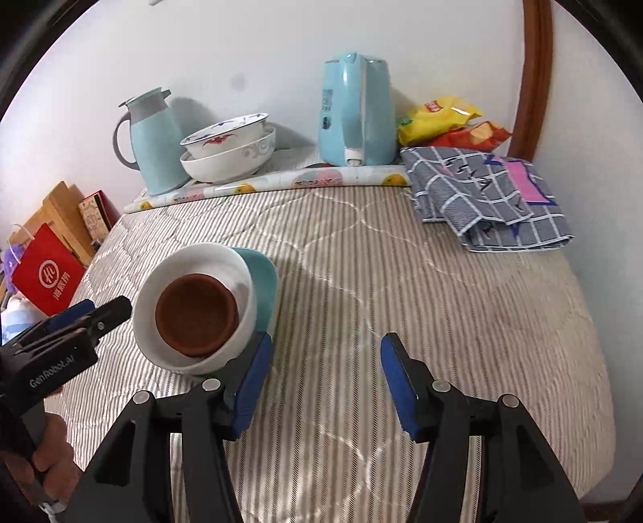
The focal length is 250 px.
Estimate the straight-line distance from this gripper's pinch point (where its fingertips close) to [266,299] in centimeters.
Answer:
10.3

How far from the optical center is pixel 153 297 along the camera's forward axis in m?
0.193

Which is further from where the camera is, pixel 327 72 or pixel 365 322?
pixel 327 72

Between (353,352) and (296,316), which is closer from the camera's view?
(353,352)

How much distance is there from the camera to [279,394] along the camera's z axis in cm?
20.0

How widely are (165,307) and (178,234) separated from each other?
0.227m

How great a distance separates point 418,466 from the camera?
5.81 inches

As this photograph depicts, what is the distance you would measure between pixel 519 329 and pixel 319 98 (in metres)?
0.539

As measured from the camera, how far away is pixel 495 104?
1.240 feet

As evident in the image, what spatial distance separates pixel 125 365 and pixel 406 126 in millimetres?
580

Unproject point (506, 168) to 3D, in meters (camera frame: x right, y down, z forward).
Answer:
(0.292, -0.170, 0.293)

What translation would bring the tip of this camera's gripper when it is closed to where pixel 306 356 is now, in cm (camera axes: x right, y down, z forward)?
(-2.0, 4.0, 9.2)

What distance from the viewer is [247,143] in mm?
372

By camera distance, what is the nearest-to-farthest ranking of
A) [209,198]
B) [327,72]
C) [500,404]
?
[500,404]
[327,72]
[209,198]

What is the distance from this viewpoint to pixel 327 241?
311 mm

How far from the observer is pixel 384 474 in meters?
0.148

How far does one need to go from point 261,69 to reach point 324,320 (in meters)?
0.505

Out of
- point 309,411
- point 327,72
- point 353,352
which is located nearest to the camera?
point 309,411

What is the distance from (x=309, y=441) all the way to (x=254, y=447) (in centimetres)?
4.9

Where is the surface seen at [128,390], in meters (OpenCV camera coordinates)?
(-0.233, 0.136, 0.197)

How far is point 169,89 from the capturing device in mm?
365

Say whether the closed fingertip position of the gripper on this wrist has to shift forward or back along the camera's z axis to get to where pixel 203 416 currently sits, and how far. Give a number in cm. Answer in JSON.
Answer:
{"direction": "back", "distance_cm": 7.0}

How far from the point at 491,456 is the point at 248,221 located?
37.3cm

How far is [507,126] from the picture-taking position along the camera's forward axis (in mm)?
413

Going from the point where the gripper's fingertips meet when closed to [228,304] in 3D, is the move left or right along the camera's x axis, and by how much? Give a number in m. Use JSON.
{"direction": "left", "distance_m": 0.083}

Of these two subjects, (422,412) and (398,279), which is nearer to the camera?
(422,412)

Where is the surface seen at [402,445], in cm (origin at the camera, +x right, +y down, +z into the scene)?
(6.3, 14.2, 16.2)
